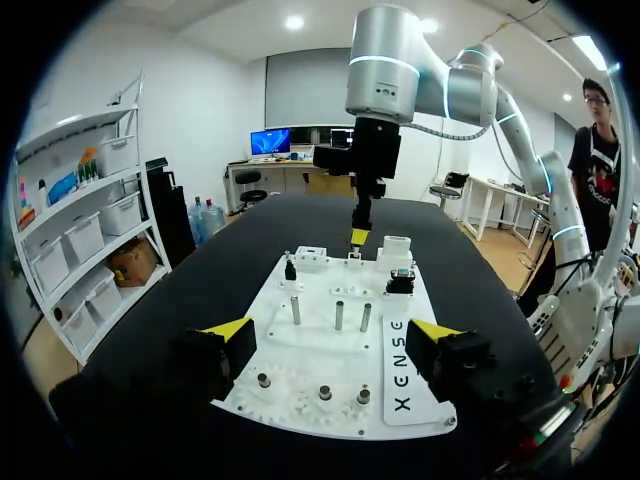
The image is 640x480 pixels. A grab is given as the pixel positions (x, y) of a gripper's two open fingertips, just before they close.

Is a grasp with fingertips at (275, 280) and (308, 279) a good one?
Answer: Yes

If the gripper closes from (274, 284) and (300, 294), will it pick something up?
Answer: No

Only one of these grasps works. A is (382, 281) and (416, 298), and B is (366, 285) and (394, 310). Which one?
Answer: A

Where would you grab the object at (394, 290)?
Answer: [[385, 278], [413, 300]]

